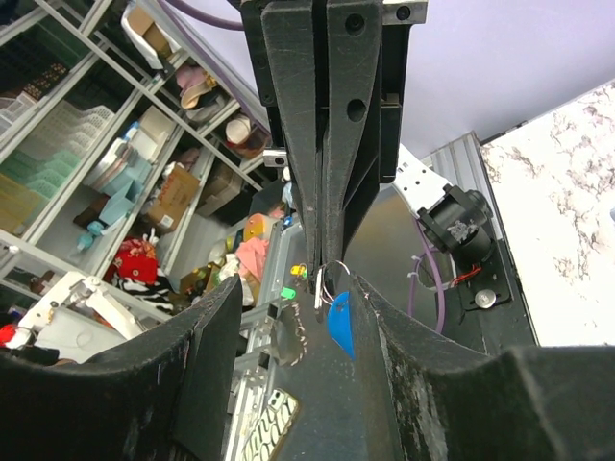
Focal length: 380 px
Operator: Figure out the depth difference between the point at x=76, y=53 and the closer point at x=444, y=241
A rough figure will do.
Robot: Roughly 176 cm.
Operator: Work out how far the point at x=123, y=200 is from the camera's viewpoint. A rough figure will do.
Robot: Roughly 207 cm.
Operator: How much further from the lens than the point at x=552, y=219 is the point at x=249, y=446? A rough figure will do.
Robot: Roughly 13 cm.
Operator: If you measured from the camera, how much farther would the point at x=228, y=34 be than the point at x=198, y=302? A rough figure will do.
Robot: Roughly 53 cm.
